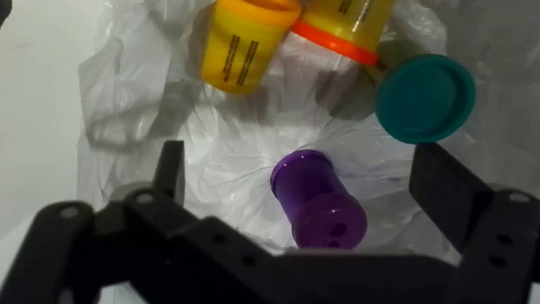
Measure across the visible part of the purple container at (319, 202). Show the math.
Actual size ~ 4.1 cm
Edge pixels: (287, 218), (345, 189)
Apparent size = sqrt((345 - 287)**2 + (218 - 189)**2) = 65 px
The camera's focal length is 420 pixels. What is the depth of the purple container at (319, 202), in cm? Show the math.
Distance = focal length * actual size / apparent size = 420 * 4.1 / 65 = 26.5 cm
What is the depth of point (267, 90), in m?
0.279
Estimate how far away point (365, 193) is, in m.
0.310
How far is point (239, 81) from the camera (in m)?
0.241
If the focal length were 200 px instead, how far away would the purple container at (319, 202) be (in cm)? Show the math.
Distance = focal length * actual size / apparent size = 200 * 4.1 / 65 = 12.6 cm
